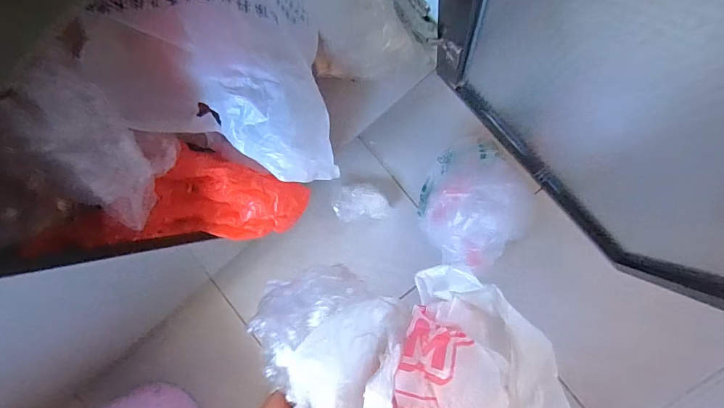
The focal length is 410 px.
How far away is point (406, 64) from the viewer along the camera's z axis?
0.569 metres

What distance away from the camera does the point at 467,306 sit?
0.316 metres

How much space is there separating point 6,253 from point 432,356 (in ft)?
1.498

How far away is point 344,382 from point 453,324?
0.092 metres

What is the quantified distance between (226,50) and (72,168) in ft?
0.567

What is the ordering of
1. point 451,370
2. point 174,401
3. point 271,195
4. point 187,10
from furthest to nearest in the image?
1. point 174,401
2. point 271,195
3. point 187,10
4. point 451,370

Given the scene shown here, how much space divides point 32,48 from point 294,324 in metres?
0.326

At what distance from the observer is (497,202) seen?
57.6 centimetres

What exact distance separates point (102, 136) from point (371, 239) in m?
0.487

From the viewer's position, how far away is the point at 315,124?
1.333ft

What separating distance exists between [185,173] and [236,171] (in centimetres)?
5.4

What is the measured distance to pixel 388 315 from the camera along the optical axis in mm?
355

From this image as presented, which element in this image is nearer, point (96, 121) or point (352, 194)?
point (96, 121)

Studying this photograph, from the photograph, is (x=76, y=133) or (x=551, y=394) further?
(x=76, y=133)

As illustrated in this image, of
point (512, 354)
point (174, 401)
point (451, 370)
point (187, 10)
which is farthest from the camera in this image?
point (174, 401)

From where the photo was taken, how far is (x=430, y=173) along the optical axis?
663 millimetres

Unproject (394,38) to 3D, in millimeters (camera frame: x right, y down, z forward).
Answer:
(41, -211, 522)

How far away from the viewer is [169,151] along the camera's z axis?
444mm

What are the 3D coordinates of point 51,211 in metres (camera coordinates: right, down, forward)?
(-0.364, 0.009, 0.480)

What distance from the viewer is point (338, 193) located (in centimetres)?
73.9

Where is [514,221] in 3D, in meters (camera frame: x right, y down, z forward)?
(0.221, 0.025, 0.592)

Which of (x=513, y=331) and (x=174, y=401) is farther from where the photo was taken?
(x=174, y=401)

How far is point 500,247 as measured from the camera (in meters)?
0.608
